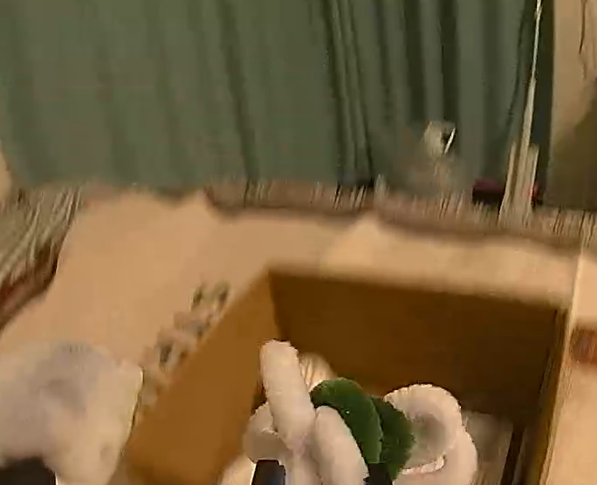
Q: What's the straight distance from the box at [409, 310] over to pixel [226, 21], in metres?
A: Around 1.422 m.
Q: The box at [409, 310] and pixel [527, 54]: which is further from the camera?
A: Pixel [527, 54].
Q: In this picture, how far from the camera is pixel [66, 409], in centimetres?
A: Around 17.0 cm.
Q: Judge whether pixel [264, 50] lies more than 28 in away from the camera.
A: Yes.
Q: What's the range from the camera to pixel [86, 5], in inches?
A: Around 42.3 in.
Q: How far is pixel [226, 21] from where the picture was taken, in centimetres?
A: Around 154.4 cm.
